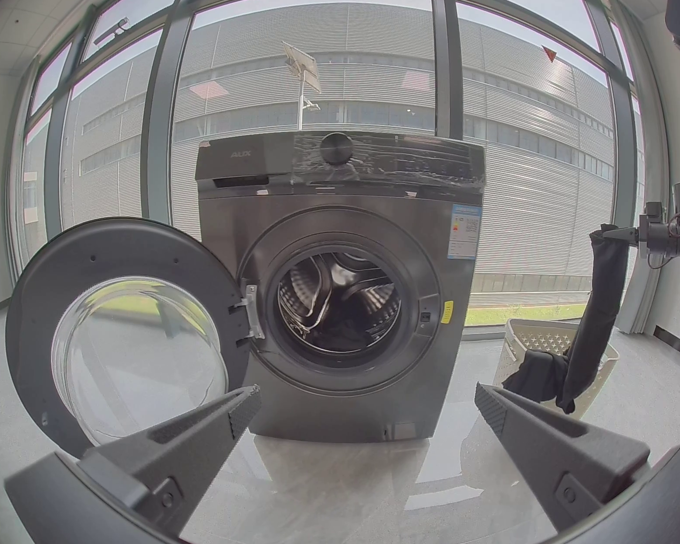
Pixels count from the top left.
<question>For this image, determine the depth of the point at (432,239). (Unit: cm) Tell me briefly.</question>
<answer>The estimated depth of the point at (432,239) from the camera is 42.1 centimeters.</answer>
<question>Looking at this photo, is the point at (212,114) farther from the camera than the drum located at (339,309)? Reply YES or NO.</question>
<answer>YES</answer>
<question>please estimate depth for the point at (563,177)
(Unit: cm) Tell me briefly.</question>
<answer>In camera coordinates, the point at (563,177) has a depth of 88.9 centimeters.</answer>
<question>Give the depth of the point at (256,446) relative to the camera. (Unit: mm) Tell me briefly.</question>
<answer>Relative to the camera, the point at (256,446) sits at a depth of 587 millimeters.</answer>
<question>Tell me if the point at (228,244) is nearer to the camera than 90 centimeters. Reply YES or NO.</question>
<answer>YES</answer>
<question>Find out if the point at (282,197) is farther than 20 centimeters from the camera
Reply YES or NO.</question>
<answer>YES</answer>
